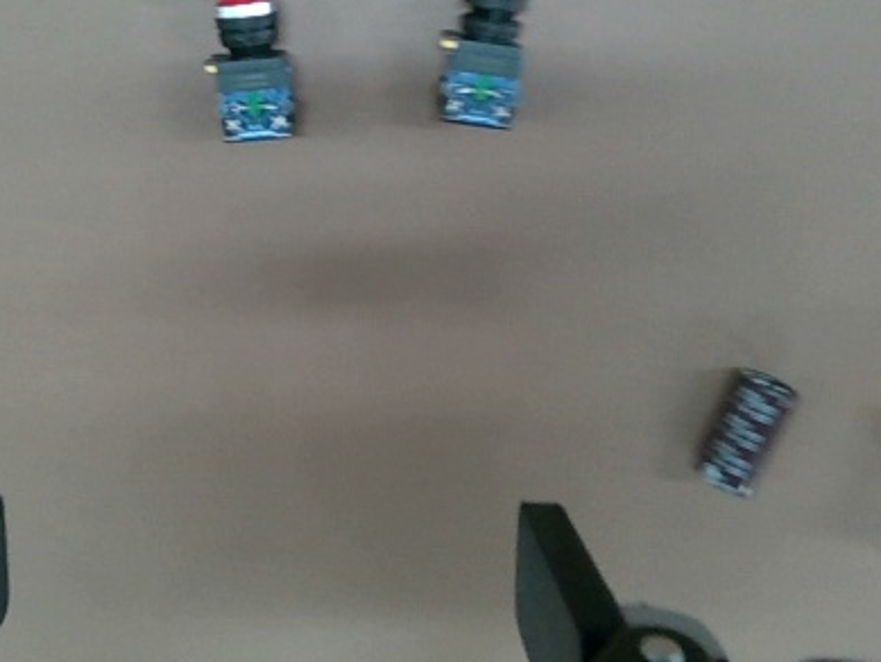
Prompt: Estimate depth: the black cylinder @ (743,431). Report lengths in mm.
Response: 454 millimetres.

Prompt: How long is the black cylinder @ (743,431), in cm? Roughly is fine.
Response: It's 6 centimetres long.

